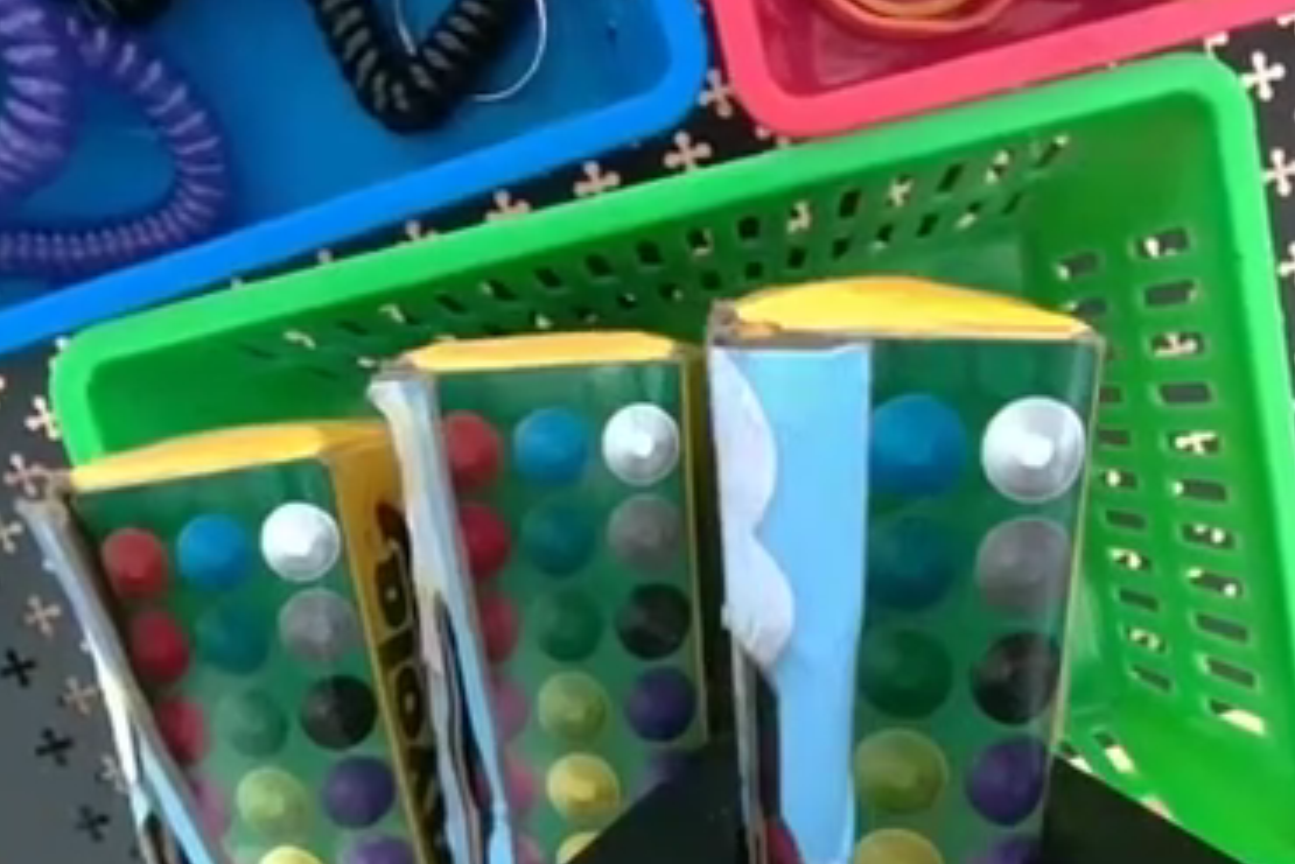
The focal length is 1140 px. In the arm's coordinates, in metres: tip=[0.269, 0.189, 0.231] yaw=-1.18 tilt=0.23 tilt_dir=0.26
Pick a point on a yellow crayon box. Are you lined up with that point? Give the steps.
Yellow crayon box: pixel (894, 627)
Where the gripper would land: (877, 799)
Error right in the picture ≈ -0.002 m
Error up in the picture ≈ 0.020 m
Picture right, in the arm's axes = (cos(yaw), sin(yaw)) = (cos(-1.18), sin(-1.18)) = (0.381, -0.925)
Picture up, in the arm's axes = (-sin(yaw), cos(yaw)) = (0.925, 0.381)
Move = error right × picture right + error up × picture up = -0.002 × (0.381, -0.925) + 0.020 × (0.925, 0.381) = (0.018, 0.009) m
New position = tip + move = (0.269, 0.189) + (0.018, 0.009) = (0.287, 0.198) m
Distance to move = √(0.018² + 0.009²) = 0.02012 m
Lined up (within 0.02 m)? 0.02012 ≥ 0.02, so no
